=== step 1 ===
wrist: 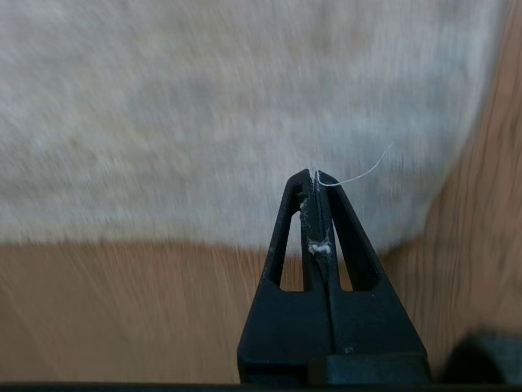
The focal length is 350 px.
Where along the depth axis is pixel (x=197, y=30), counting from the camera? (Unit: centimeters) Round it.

27 centimeters.

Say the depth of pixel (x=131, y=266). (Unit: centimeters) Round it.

41 centimeters.

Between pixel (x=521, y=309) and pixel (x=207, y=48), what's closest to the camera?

Pixel (x=207, y=48).

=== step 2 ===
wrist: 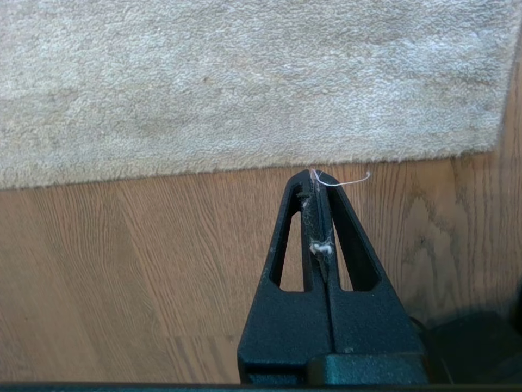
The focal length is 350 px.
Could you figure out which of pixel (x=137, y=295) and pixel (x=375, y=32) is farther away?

Pixel (x=137, y=295).

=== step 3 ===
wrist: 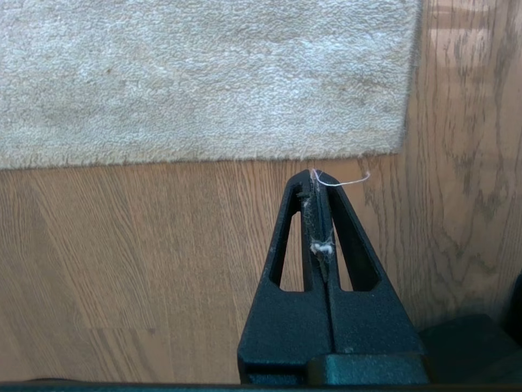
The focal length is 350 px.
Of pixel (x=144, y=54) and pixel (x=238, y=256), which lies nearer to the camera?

Pixel (x=144, y=54).

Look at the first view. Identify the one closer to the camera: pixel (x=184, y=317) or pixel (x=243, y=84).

Pixel (x=243, y=84).

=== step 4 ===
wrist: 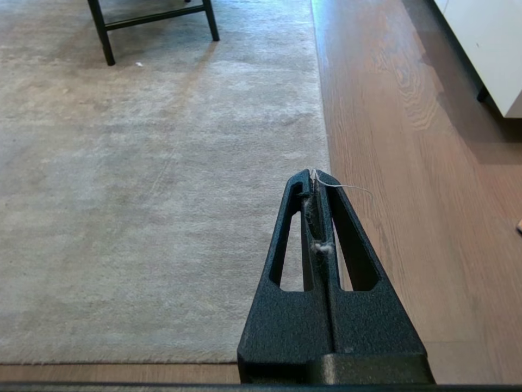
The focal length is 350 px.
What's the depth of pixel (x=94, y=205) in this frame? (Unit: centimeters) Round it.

92 centimeters.

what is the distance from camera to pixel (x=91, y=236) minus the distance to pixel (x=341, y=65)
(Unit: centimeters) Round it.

-41 centimeters.

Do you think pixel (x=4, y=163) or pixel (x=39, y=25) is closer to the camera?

Pixel (x=4, y=163).

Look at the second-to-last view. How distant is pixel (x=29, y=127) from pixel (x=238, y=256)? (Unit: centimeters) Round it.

31 centimeters.

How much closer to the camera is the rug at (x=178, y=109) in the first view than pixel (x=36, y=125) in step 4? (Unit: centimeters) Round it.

81 centimeters.

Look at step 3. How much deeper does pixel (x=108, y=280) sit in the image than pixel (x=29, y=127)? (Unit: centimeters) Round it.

10 centimeters.

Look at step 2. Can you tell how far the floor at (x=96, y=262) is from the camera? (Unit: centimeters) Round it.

55 centimeters.

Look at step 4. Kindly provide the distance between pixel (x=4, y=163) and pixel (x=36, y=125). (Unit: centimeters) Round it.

15 centimeters.

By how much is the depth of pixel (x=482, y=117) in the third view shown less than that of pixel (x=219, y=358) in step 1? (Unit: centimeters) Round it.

9 centimeters.

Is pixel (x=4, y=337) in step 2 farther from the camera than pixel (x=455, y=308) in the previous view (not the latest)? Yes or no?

Yes.

